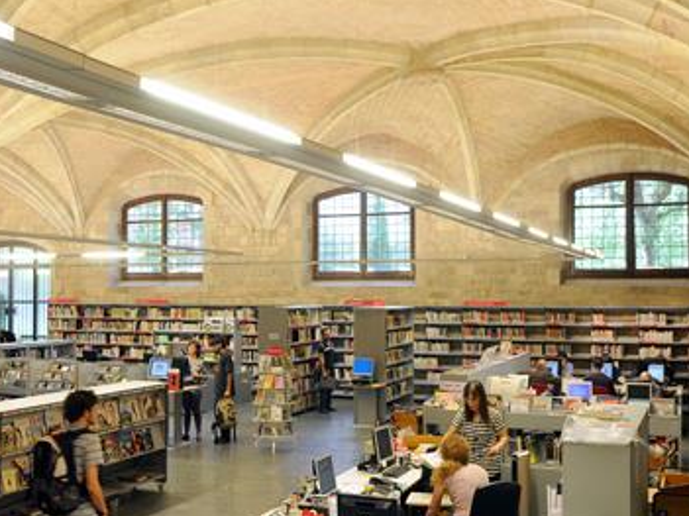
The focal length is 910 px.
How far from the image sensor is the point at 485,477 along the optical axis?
20.7 ft

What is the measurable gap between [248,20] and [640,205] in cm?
1008

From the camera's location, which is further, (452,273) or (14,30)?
(452,273)

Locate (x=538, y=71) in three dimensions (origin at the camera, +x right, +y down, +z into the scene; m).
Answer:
(3.09, -2.99, 14.95)

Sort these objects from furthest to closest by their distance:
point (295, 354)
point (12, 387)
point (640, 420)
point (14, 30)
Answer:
1. point (295, 354)
2. point (12, 387)
3. point (640, 420)
4. point (14, 30)

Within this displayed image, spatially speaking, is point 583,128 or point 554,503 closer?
point 554,503

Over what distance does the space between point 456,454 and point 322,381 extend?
11047 millimetres

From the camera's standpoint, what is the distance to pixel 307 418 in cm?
1628

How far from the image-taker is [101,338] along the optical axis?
21294 mm

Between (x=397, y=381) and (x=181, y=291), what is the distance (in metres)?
7.22

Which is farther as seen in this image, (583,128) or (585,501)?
(583,128)

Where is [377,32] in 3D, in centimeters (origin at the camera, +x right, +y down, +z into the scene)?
(47, -325, 1325)

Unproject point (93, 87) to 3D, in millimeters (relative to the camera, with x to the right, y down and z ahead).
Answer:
(-1197, -814, 4272)

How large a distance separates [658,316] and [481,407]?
10.9 meters

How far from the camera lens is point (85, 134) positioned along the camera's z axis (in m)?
19.9

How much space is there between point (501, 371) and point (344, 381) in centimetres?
685

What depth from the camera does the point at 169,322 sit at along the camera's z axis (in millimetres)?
20582

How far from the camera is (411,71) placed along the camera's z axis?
14381 millimetres

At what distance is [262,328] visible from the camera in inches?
643

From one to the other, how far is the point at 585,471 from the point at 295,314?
12.9 meters

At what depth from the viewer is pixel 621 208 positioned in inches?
751

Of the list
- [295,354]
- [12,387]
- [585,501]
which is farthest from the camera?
[295,354]

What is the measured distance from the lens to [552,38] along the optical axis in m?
12.0
